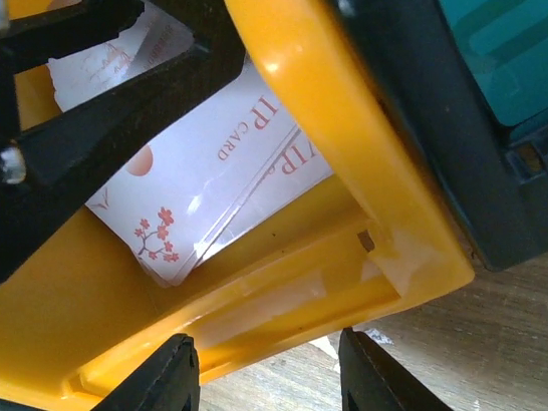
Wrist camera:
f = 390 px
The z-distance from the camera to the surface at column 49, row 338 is 11cm.
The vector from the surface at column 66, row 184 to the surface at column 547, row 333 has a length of 12cm.
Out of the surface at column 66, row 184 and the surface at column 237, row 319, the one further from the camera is the surface at column 237, row 319.
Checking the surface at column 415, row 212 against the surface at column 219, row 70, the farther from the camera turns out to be the surface at column 219, row 70.
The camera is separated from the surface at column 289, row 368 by 13cm.
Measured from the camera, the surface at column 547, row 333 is 10cm away.
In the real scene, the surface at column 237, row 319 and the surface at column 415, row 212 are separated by 5cm, point to point.
